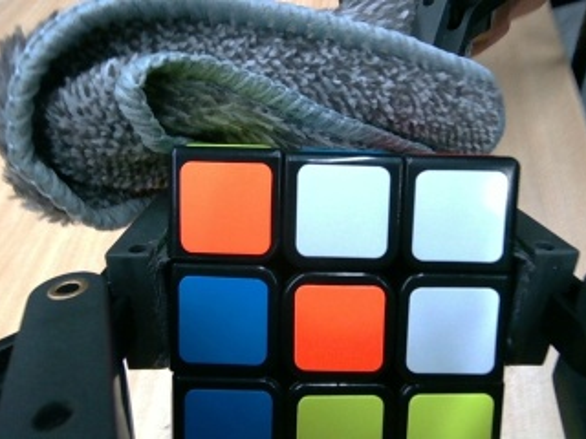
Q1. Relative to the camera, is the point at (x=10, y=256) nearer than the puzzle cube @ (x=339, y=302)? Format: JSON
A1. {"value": false}

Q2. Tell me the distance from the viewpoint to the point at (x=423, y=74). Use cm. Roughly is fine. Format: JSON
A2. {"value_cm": 10}

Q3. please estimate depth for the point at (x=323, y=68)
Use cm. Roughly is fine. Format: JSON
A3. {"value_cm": 10}

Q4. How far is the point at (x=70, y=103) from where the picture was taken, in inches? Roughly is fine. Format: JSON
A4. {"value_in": 4}

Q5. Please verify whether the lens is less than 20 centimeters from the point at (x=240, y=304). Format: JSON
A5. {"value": true}

